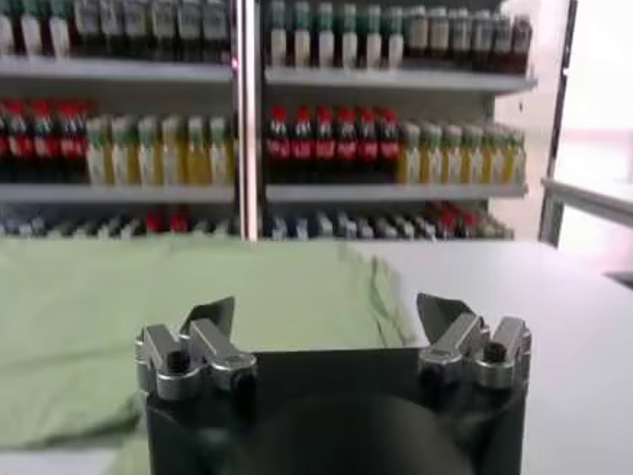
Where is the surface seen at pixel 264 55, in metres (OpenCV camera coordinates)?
(-0.153, -0.541, 1.440)

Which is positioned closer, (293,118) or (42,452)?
(42,452)

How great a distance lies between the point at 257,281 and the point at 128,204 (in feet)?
4.328

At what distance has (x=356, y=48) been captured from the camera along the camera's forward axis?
4.835ft

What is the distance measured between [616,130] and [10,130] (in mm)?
2465

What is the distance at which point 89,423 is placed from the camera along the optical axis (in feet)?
1.032

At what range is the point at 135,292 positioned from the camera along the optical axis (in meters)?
0.515

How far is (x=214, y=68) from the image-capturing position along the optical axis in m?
1.428

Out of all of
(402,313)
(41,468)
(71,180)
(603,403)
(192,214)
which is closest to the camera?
(41,468)

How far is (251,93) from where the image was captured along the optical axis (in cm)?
136.0

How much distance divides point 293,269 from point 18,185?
1.194 metres

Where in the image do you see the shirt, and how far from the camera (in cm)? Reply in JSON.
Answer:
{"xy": [84, 324], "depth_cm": 44.3}

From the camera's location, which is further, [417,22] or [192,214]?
[192,214]

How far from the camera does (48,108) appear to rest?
1.433m

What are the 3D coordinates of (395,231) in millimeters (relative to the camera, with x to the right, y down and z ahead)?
(267, -20, 1612)

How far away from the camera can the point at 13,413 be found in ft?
1.056

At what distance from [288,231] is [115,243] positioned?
1.005 metres

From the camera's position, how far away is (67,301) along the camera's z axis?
48.9 centimetres
